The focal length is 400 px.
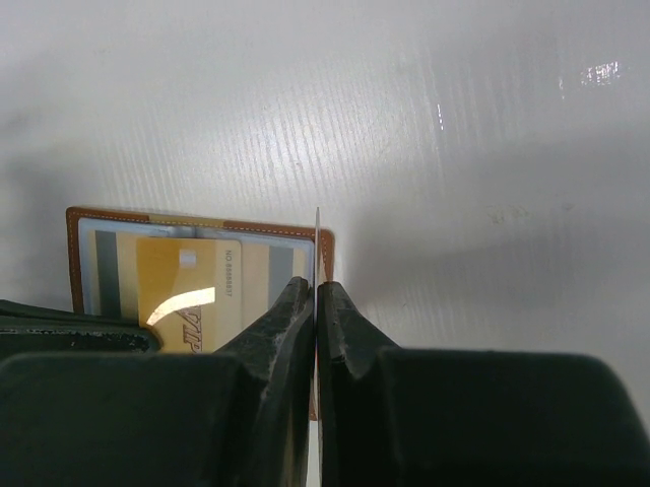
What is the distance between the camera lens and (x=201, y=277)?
8.02 inches

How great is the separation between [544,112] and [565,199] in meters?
0.038

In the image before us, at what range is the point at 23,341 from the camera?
7.03 inches

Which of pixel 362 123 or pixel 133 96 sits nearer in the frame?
pixel 362 123

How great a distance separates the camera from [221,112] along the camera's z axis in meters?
0.200

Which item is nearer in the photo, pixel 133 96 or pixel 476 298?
pixel 476 298

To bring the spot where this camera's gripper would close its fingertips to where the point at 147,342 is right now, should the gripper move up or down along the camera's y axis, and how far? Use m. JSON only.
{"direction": "down", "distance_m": 0.036}

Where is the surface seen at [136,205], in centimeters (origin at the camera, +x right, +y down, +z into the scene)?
(-10.3, -2.0, 22.1)

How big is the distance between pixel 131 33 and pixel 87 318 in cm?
14.8

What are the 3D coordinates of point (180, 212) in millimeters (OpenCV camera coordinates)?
(-77, -15, 215)

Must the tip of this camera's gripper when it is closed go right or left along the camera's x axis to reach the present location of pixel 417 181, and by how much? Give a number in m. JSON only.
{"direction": "right", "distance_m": 0.046}

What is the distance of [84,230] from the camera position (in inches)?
9.05

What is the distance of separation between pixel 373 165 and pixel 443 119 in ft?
0.121

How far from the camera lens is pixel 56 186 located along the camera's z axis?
23.1cm

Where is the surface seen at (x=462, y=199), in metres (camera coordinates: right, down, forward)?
(0.063, -0.019, 0.180)

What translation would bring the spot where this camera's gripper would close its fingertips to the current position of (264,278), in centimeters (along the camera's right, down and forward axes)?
(-2.7, 0.1, 5.3)

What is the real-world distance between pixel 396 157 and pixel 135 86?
14.1 centimetres

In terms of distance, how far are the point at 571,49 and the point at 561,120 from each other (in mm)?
28

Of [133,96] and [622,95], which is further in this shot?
[133,96]

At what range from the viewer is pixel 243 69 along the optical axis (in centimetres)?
19.3

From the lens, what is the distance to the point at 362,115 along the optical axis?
18.4cm

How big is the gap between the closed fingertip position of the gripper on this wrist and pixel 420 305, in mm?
67

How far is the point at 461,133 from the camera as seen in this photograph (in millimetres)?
175

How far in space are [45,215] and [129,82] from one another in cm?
9.8

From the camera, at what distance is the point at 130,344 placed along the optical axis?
0.675 ft
